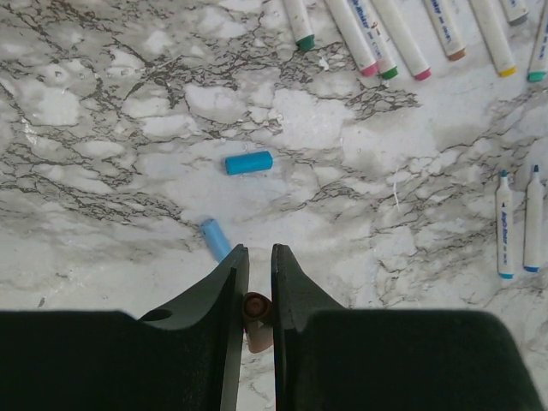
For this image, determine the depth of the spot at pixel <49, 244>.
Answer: It's roughly 19.9 centimeters from the lens.
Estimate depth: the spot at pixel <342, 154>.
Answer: That's 25.6 centimeters.
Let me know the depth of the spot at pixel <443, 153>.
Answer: The camera is 29.0 centimeters from the spot at pixel <443, 153>.
